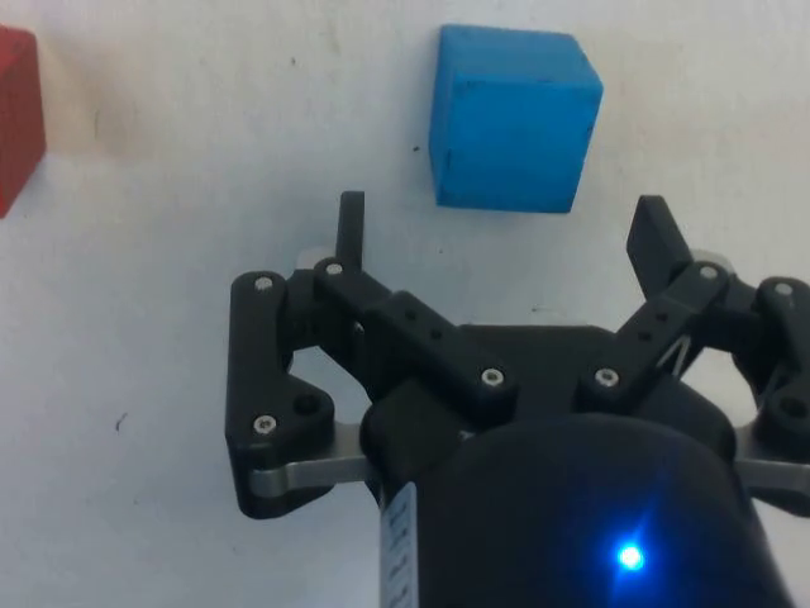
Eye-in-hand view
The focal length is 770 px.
How about the blue cube at [515, 94], does it exceed 1 inch across?
Answer:
yes
depth of the blue cube at [515, 94]
Answer:
approx. 9.8 inches
